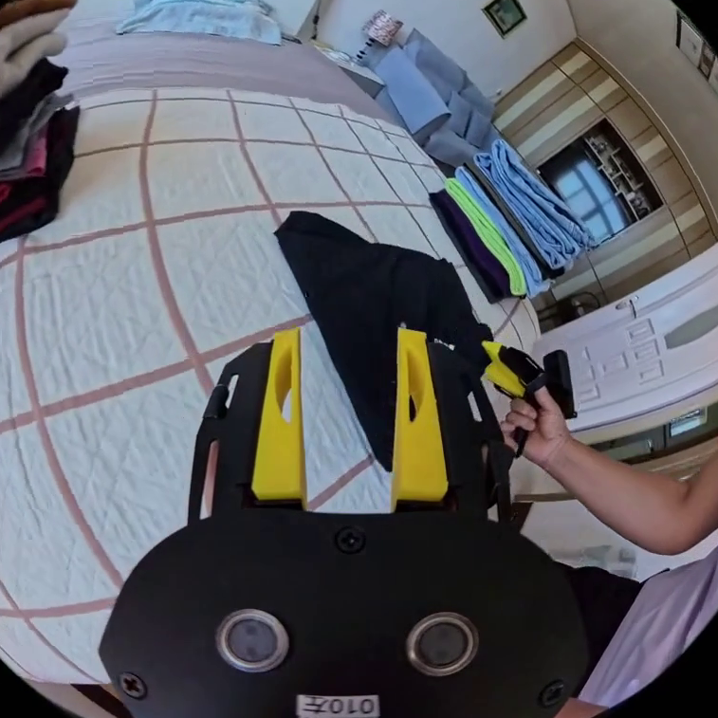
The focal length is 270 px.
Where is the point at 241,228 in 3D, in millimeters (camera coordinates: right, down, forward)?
(-158, -175, 307)

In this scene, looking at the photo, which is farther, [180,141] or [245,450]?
[180,141]

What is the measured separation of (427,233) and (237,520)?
25.80 inches

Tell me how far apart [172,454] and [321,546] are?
0.742 feet

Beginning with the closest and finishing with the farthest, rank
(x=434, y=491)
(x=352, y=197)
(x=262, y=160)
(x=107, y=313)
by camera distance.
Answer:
(x=434, y=491) < (x=107, y=313) < (x=262, y=160) < (x=352, y=197)

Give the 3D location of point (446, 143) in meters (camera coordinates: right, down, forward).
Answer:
(0.726, -1.661, 1.597)

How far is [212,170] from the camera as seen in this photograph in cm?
30.5

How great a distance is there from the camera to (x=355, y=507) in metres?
0.288

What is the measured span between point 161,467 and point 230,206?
337 mm

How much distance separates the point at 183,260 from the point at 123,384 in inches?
6.16

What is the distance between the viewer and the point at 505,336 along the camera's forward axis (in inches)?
24.98

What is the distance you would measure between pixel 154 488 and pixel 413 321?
37.2 cm

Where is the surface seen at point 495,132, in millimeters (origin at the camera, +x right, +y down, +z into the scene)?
(1773, -2729, 2278)

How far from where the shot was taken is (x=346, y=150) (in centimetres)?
52.8

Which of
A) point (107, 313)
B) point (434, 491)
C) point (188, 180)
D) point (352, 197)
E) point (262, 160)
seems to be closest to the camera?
point (434, 491)

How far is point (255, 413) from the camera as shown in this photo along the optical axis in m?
0.081

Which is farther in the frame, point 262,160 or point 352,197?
point 352,197

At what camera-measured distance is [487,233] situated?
1.916 ft

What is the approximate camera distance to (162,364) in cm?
21.5

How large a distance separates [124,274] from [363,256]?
0.318 meters

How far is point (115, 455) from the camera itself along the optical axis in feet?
0.543

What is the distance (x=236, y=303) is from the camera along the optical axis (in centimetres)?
27.8

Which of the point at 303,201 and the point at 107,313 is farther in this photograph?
the point at 303,201
